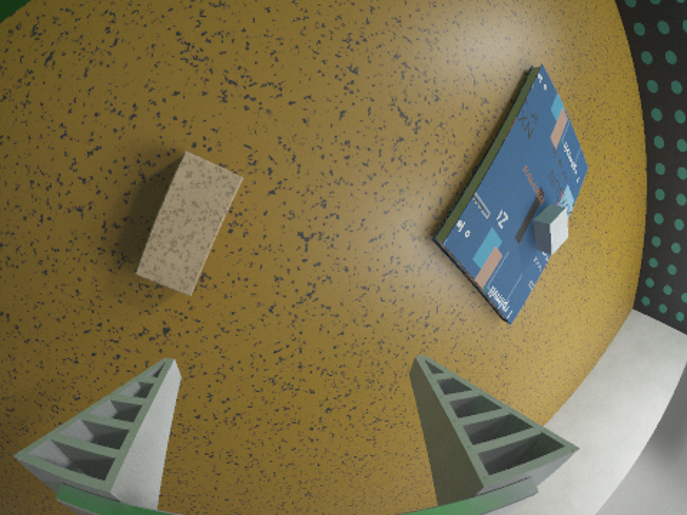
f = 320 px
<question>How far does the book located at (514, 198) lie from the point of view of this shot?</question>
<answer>That's 0.237 metres.</answer>
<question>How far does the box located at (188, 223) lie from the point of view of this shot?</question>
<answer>That's 0.137 metres.</answer>
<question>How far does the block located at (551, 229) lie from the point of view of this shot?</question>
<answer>That's 0.243 metres.</answer>
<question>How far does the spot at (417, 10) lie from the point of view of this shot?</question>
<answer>That's 0.175 metres.</answer>
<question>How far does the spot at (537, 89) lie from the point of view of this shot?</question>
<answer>That's 0.224 metres.</answer>
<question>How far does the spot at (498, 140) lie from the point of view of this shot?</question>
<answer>That's 0.225 metres.</answer>
